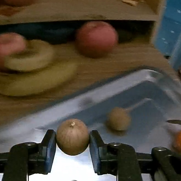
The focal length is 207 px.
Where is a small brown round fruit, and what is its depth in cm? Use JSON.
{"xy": [72, 137], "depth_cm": 13.7}
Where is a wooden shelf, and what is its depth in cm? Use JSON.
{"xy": [43, 15], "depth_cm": 33.6}
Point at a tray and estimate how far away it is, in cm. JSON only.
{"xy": [125, 89], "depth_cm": 30.1}
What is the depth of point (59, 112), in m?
0.262
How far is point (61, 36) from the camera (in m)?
0.375
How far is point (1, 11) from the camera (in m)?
0.347
